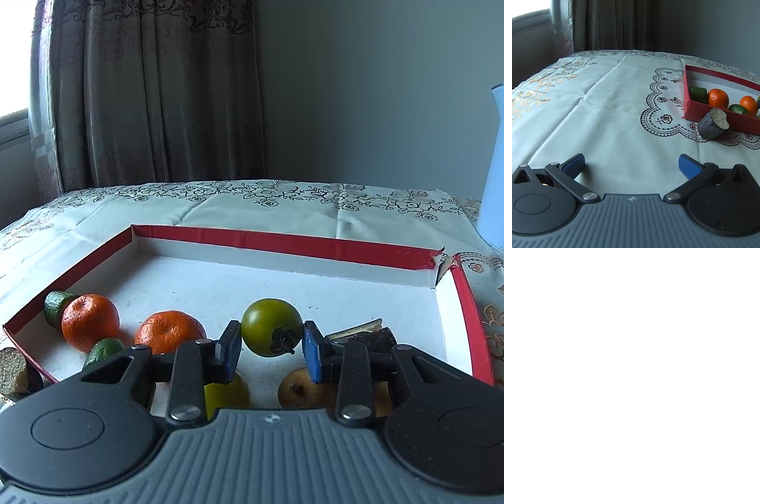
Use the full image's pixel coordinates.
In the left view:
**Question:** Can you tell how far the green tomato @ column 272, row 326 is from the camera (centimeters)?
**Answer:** The depth is 12.8 centimeters.

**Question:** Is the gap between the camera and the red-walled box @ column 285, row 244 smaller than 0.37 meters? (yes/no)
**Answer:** yes

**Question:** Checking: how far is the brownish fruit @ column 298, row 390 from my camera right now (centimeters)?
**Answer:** Maybe 12.6 centimeters.

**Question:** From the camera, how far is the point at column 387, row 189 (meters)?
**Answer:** The point at column 387, row 189 sits about 0.470 meters away.

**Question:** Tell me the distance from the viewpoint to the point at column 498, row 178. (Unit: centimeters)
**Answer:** It's 25.5 centimeters away.

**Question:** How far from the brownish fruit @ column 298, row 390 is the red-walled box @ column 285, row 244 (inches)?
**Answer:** Just about 5.6 inches.

